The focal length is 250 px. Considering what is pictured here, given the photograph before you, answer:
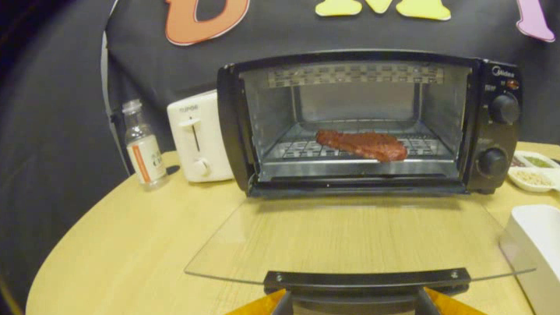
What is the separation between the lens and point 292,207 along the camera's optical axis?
303 mm

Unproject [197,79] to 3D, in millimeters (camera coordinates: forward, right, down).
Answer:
(663, -253, -258)

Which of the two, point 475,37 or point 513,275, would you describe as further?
point 475,37

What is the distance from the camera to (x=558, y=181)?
201 mm

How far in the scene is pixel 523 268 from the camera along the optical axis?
0.362ft

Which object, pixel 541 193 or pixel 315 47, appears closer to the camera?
pixel 541 193

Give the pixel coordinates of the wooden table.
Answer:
(109,279)

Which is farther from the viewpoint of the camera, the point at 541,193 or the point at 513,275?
the point at 541,193

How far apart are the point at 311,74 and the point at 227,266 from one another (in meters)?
0.283

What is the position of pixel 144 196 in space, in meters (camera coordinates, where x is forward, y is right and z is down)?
(0.436, -0.276, 0.070)

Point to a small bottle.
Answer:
[142,144]

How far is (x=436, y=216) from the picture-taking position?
230mm

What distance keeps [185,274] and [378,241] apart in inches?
8.07

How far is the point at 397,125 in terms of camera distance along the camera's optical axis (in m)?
0.394

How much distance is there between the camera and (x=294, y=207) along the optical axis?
0.302m

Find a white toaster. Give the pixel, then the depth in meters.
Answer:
[198, 136], 0.386 meters

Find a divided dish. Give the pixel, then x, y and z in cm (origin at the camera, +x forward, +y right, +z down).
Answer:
[541, 173], at (23.2, 40.3, 0.6)

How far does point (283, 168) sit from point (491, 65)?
285 mm

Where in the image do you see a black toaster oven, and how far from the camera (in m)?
[491,123], 0.197 m

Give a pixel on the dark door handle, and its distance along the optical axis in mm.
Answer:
[366, 279], 137 mm

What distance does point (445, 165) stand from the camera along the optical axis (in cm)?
25.1

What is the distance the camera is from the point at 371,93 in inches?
16.58

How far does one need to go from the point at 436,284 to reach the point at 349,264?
90 millimetres
